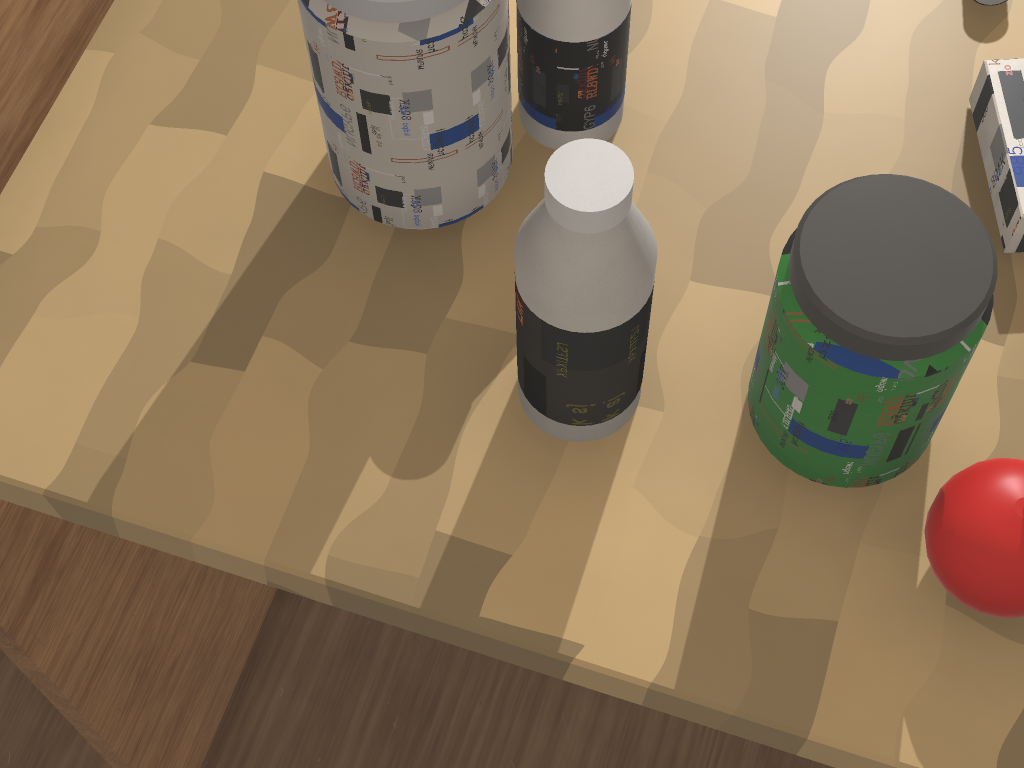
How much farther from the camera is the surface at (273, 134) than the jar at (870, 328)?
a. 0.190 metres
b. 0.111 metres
a
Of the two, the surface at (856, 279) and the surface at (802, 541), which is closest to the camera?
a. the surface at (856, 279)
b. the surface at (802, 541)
a
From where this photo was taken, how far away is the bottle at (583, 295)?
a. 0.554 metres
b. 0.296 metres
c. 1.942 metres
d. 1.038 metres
a
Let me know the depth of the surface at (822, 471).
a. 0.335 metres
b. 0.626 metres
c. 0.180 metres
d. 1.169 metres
b
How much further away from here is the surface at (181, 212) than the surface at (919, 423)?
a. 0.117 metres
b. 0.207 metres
a
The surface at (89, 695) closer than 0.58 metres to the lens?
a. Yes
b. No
b
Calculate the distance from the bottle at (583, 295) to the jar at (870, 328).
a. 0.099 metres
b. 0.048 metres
a
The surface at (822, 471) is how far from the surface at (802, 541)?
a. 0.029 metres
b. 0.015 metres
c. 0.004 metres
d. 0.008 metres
a
